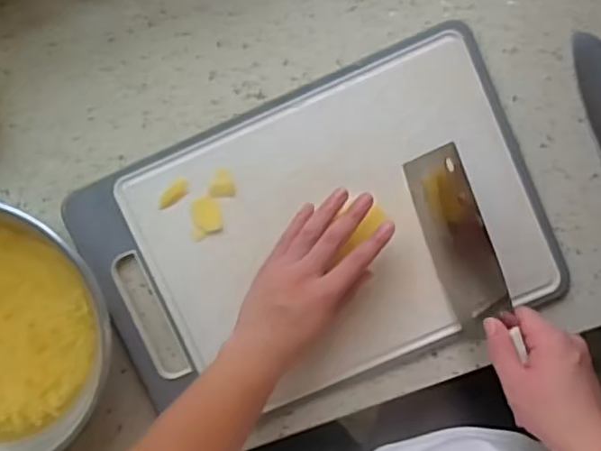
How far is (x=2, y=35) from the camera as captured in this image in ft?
2.065

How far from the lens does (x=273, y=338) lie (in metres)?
0.548

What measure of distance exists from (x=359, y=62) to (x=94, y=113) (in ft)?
0.867

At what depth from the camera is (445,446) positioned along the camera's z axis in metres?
0.594

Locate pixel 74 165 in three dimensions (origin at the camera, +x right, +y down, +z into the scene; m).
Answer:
(-0.225, -0.060, 0.639)

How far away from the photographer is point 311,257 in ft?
1.856

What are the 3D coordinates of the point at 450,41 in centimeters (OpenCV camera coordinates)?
(14.0, -17.2, 60.0)

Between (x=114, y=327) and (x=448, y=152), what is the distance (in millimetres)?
362

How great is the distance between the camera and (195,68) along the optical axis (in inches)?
24.63

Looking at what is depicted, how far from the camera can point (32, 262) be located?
0.600 metres

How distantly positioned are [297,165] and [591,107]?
0.292m

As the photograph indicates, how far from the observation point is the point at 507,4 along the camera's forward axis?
2.007ft

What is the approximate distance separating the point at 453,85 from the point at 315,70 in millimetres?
131

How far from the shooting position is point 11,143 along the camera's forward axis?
64.1 centimetres

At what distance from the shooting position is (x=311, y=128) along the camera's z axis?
24.34 inches

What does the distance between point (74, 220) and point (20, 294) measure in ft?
0.278

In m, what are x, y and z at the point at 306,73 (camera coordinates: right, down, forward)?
(0.006, -0.147, 0.620)

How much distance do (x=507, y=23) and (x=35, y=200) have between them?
49.4 centimetres
